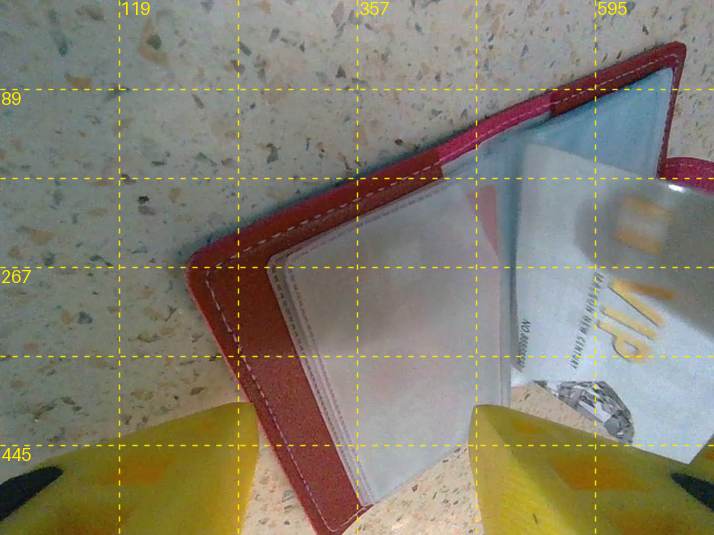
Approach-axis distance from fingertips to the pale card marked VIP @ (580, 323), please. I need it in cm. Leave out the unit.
3

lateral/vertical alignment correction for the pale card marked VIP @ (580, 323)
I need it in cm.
6 right, 1 up

